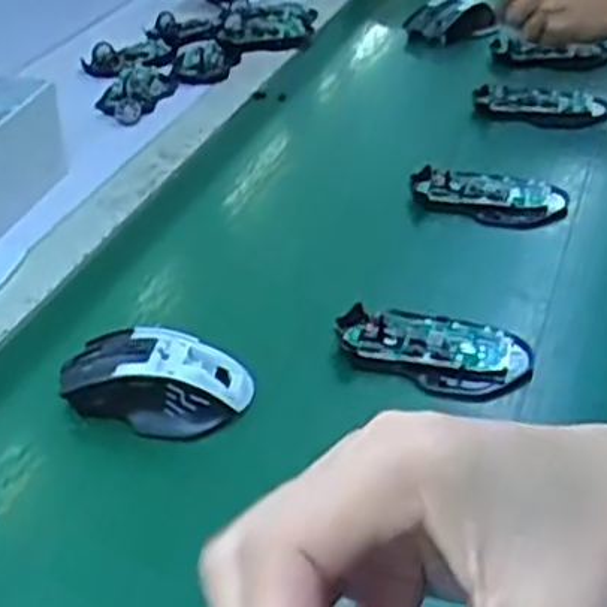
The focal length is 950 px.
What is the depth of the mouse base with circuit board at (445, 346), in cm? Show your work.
Edge pixels: (335, 334), (533, 374)
True size ≈ 12.5 cm
Size in the image = sqrt((533 - 335)^2 + (374 - 334)^2) = 202 px
Distance from the camera = focal length * true size / size in the image = 950 * 12.5 / 202 = 58.8 cm
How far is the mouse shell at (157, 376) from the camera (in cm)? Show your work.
Edge pixels: (73, 356), (244, 411)
True size ≈ 10.8 cm
Size in the image = sqrt((244 - 73)^2 + (411 - 356)^2) = 180 px
Distance from the camera = focal length * true size / size in the image = 950 * 10.8 / 180 = 57.0 cm
